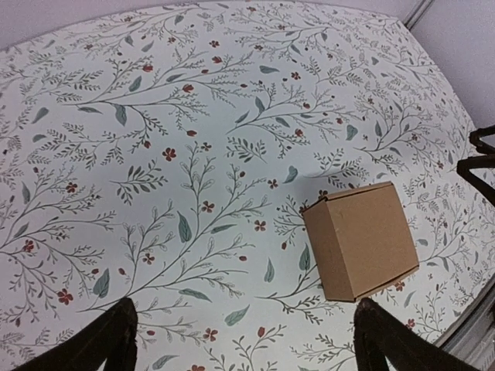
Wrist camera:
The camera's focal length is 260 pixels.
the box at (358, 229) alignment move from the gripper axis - Right 11.5 cm, down 6.3 cm
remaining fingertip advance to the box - 14.5 cm
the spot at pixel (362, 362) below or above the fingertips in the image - Below
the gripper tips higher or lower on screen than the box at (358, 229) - Lower
